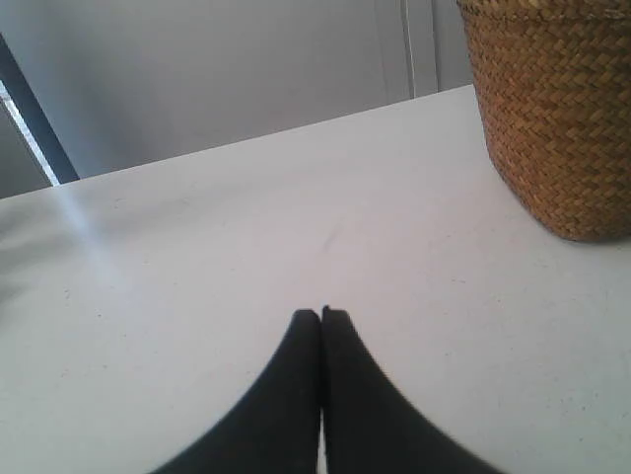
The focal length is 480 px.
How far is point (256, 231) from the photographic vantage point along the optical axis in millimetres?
499

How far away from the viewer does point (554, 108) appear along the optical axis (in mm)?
321

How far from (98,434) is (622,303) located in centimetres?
35.1

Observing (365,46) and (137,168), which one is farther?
(365,46)

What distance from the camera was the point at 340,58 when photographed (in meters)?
1.094

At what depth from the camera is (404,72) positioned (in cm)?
111.7

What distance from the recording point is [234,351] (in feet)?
1.167

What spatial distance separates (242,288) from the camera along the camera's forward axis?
1.372 ft

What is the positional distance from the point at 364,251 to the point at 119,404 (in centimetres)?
22.3

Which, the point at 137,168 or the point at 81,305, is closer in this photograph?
the point at 81,305

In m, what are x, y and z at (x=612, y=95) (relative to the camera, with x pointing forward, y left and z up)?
(0.295, -0.180, 0.072)

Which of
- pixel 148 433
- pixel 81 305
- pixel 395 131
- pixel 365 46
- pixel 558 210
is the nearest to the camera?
pixel 148 433

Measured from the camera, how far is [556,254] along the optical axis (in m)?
0.378

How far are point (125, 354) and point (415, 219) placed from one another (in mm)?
273

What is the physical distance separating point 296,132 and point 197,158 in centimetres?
15.1

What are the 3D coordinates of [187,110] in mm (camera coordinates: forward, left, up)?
(1119, 290, 240)

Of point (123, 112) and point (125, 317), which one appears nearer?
point (125, 317)

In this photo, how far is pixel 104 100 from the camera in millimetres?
1087

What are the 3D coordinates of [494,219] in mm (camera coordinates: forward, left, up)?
(432, -160, -4)

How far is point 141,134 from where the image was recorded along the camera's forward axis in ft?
3.726

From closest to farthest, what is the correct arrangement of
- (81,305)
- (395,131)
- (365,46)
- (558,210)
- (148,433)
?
(148,433)
(558,210)
(81,305)
(395,131)
(365,46)

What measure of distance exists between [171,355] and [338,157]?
338 millimetres

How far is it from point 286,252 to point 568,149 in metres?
0.246
